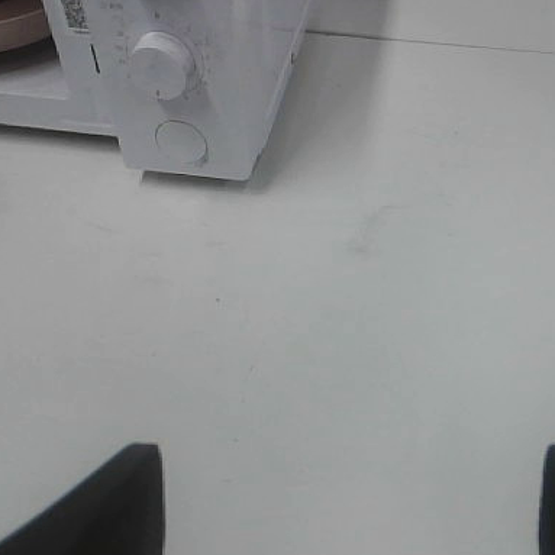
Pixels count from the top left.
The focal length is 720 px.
Query: Give me the depth of the round button at <180, 139>. Report lengths in inches. Round it. Spell it out.
Result: Twenty inches
